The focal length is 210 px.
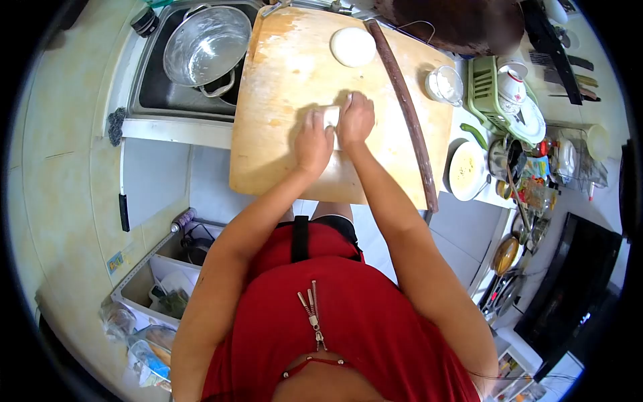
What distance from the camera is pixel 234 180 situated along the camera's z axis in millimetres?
484

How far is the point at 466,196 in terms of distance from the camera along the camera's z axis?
62.6 cm

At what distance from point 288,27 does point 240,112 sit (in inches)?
9.89

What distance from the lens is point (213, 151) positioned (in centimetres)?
114.0

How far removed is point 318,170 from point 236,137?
22.0 centimetres

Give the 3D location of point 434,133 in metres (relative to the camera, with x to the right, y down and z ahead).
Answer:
(0.332, -0.168, 0.530)

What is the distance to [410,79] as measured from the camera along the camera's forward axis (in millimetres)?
474

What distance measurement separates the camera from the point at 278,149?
1.574 ft

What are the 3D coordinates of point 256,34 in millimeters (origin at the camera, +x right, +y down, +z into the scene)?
(-165, -390, 387)

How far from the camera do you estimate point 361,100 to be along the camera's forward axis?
0.405m

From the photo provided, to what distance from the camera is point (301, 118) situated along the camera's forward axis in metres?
0.470

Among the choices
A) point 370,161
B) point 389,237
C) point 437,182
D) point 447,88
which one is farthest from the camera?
point 437,182

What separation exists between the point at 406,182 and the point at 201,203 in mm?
1244

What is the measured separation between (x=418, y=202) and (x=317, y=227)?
33.1 centimetres

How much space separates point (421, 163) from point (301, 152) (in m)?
0.341

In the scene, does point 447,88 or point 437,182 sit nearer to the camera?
point 447,88

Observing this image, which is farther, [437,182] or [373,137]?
[437,182]

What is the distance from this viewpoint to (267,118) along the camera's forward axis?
45.6cm

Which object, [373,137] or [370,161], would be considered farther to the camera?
[373,137]

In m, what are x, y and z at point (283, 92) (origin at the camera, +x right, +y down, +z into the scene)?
(-0.092, -0.232, 0.447)

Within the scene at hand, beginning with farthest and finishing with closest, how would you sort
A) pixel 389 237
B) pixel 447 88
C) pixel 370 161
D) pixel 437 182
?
pixel 437 182, pixel 447 88, pixel 370 161, pixel 389 237

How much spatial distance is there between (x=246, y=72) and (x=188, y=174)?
38.63 inches

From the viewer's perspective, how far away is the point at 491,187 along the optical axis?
0.660 meters
